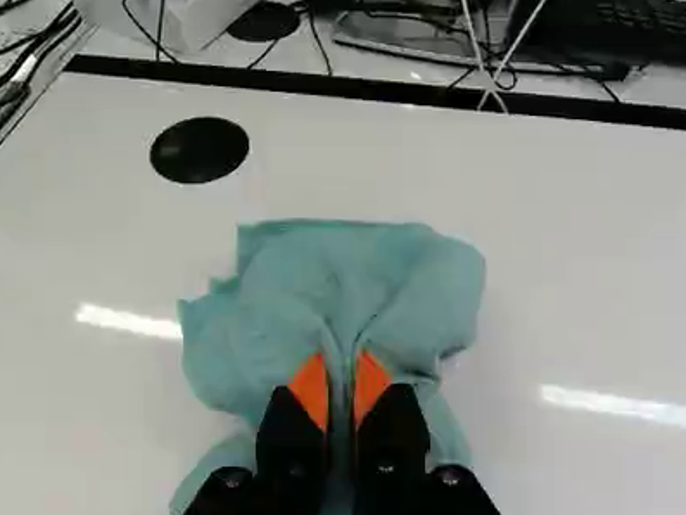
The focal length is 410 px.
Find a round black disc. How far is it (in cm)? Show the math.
Position in the image: (201, 149)
Edges: (151, 151), (247, 151)
Size in pixels = 247 - 151 = 96 px
Actual size ≈ 8.8 cm
Depth = focal length * actual size / size in pixels = 410 * 8.8 / 96 = 37.6 cm
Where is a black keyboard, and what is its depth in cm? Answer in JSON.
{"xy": [584, 19], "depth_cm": 42.3}
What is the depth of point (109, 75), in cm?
45.9
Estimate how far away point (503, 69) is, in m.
0.428
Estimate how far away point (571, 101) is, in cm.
41.0
